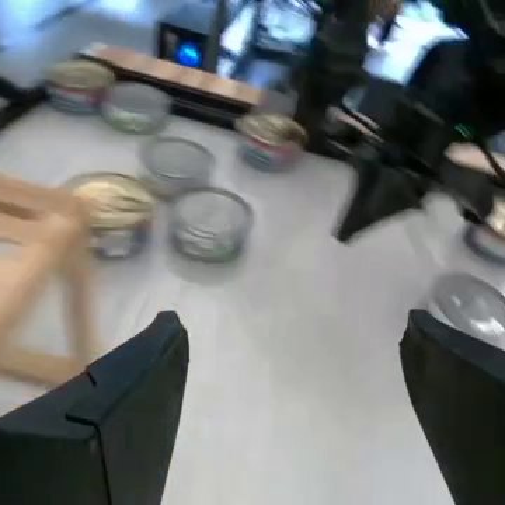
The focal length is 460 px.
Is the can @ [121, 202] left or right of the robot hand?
Left

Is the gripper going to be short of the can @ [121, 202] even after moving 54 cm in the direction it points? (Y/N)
N

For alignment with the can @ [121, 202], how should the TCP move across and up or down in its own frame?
Left 13.6 cm / down 4.5 cm

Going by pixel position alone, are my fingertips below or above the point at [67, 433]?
Above

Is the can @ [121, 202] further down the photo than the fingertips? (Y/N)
N

